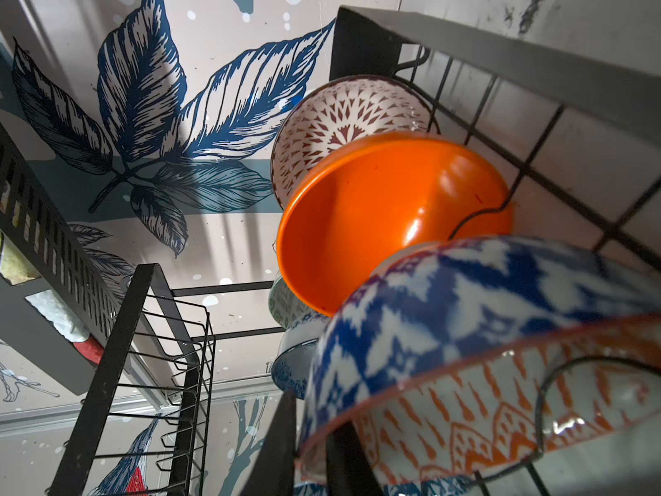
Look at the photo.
Can you tell how far the surface at <455, 445> is from the camera (cm)? Answer: Maybe 13.0 cm.
Can you tell how far the surface at <282, 437> is from the camera (cm)? Answer: Maybe 7.1 cm.
Can you tell how far the surface at <329, 146> is from the camera (cm)? Answer: Maybe 18.3 cm.
Can you tell how far the surface at <391, 194> is from the camera (cm)? Answer: Maybe 14.9 cm.
Can you tell how far the surface at <241, 120> is from the camera (cm)? Answer: Maybe 32.4 cm.
Can you tell how far the surface at <256, 258> is from the camera (cm)? Answer: Maybe 48.1 cm.
What's the camera's distance to the surface at <229, 222> (cm)? Answer: The camera is 42.0 cm from the surface at <229, 222>.
